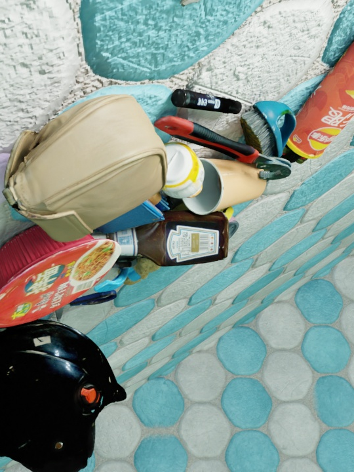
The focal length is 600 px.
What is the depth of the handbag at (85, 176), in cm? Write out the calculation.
Edge pixels: (10, 205), (152, 122)
Real size across the line of sight ≈ 15.9 cm
Apparent size = √((152 - 10)² + (205 - 122)²) = 164 px
Distance = focal length × real size / apparent size = 600 × 15.9 / 164 = 58.2 cm
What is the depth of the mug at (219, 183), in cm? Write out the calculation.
Edge pixels: (183, 201), (266, 181)
Real size across the line of sight ≈ 12.4 cm
Apparent size = √((266 - 183)² + (201 - 181)²) = 85 px
Distance = focal length × real size / apparent size = 600 × 12.4 / 85 = 87.5 cm
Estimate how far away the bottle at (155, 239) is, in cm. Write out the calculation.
Edge pixels: (96, 236), (229, 236)
Real size across the line of sight ≈ 19.0 cm
Apparent size = 229 - 96 = 133 px
Distance = focal length × real size / apparent size = 600 × 19.0 / 133 = 85.7 cm
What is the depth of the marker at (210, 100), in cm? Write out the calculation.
Edge pixels: (170, 97), (241, 106)
Real size across the line of sight ≈ 8.3 cm
Apparent size = √((241 - 170)² + (106 - 97)²) = 72 px
Distance = focal length × real size / apparent size = 600 × 8.3 / 72 = 69.2 cm
